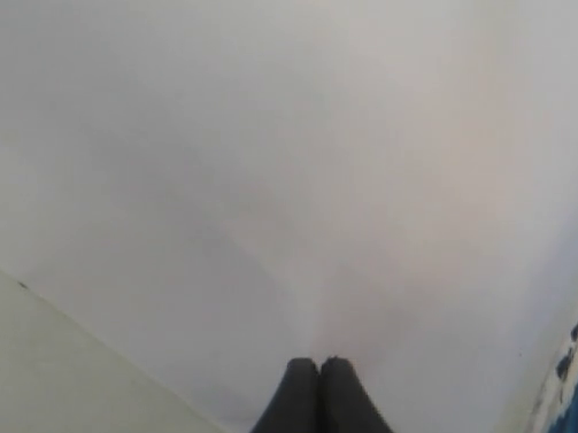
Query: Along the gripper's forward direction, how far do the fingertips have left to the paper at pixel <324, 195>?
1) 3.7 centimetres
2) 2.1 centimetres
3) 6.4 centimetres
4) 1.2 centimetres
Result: 1) 3.7 centimetres
